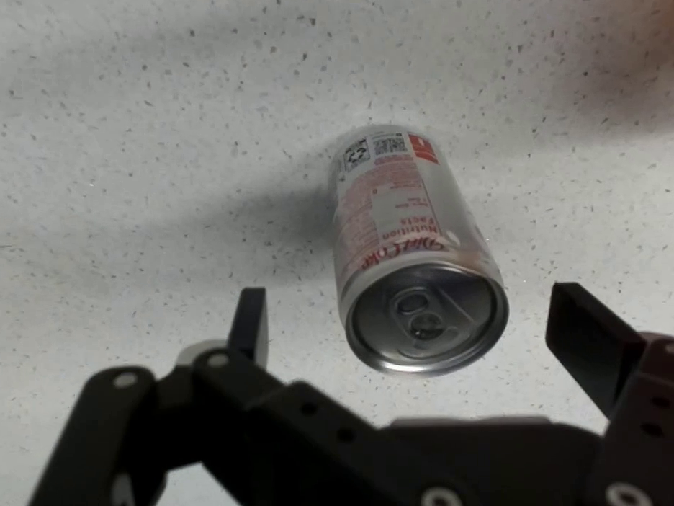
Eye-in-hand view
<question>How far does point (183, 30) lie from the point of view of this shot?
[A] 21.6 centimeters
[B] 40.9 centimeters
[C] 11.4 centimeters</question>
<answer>A</answer>
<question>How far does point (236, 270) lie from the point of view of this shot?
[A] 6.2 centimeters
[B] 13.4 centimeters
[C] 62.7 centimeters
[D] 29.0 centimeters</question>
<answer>D</answer>
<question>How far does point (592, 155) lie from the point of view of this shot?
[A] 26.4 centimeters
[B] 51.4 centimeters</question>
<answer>A</answer>
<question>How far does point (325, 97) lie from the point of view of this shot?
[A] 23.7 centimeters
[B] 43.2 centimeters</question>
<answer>A</answer>
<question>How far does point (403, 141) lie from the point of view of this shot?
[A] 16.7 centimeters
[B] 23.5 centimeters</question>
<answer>B</answer>
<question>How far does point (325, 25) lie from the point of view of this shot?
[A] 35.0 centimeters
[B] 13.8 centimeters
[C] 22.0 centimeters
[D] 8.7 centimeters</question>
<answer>C</answer>
